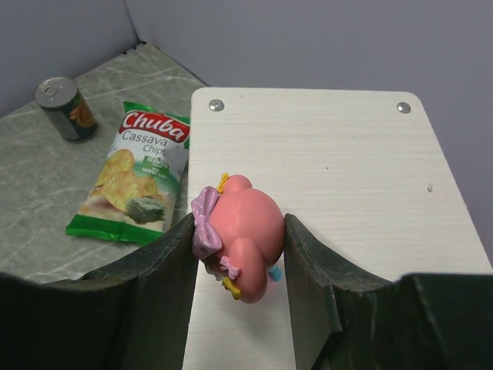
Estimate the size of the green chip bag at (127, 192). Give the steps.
Real span ≈ 24.6 cm
Edges: (114, 240), (152, 109)
Span in the image = √((152 - 114)² + (240 - 109)²) = 136 px
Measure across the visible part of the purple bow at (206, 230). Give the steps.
Real span ≈ 3.1 cm
Edges: (205, 187), (207, 257)
Span in the image = √((207 - 205)² + (257 - 187)²) = 70 px
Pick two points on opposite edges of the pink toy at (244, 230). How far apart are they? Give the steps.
Real span ≈ 4.2 cm
Edges: (206, 269), (273, 202)
Span in the image = √((273 - 206)² + (269 - 202)²) = 95 px
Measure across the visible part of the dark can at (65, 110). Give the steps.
Real span ≈ 7.1 cm
Edges: (51, 121), (83, 97)
Span in the image = √((83 - 51)² + (121 - 97)²) = 40 px
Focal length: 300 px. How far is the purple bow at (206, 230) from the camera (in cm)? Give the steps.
Distance from the camera = focal length · real span / span in the image = 300 · 3.1 / 70 = 13.3 cm
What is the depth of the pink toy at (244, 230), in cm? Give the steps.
Distance from the camera = focal length · real span / span in the image = 300 · 4.2 / 95 = 13.3 cm
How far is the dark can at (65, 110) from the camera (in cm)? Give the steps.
Distance from the camera = focal length · real span / span in the image = 300 · 7.1 / 40 = 53.2 cm
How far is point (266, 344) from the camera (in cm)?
16.5
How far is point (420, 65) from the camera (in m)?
0.347
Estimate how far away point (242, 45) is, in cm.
54.4
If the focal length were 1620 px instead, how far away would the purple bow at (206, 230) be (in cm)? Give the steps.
Distance from the camera = focal length · real span / span in the image = 1620 · 3.1 / 70 = 71.7 cm
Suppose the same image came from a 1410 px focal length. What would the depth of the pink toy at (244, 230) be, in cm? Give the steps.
Distance from the camera = focal length · real span / span in the image = 1410 · 4.2 / 95 = 62.3 cm
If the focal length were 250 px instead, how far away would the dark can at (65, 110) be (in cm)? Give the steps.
Distance from the camera = focal length · real span / span in the image = 250 · 7.1 / 40 = 44.4 cm
